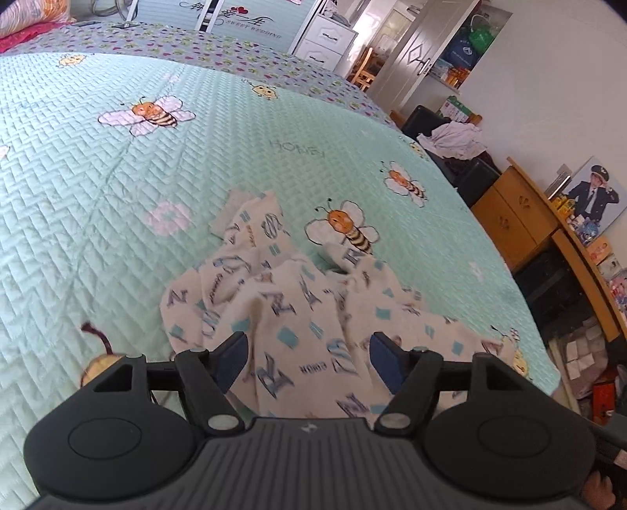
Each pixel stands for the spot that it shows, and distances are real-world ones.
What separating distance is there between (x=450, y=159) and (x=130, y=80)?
1.728 m

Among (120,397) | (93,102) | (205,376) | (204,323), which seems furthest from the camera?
(93,102)

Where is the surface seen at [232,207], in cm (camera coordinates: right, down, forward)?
(-9.2, -7.2, 34.1)

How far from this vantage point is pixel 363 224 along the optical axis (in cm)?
45.5

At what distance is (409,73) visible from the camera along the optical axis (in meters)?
2.223

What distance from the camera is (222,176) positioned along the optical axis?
0.376 meters

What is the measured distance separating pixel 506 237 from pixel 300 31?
2.073 m

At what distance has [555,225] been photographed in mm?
940

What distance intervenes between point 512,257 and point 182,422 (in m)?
1.491

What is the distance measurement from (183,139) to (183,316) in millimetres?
303

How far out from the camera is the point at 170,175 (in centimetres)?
33.3

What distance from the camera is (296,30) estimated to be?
1740 millimetres

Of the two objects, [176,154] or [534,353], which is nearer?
[176,154]

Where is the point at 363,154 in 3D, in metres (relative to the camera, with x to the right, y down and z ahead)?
(0.137, -0.276, 0.675)

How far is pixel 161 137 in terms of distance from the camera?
14.70 inches

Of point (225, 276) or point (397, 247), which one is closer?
point (225, 276)

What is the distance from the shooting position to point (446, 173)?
1431 mm

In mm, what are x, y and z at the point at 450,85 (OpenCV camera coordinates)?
(1293, -1651, 2058)

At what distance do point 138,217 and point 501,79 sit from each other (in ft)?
8.613

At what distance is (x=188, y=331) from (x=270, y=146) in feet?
1.249

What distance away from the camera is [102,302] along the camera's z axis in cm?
20.1

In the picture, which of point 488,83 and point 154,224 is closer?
point 154,224

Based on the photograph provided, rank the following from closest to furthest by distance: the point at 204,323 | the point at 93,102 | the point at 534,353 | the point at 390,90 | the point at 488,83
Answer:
the point at 204,323
the point at 93,102
the point at 534,353
the point at 488,83
the point at 390,90
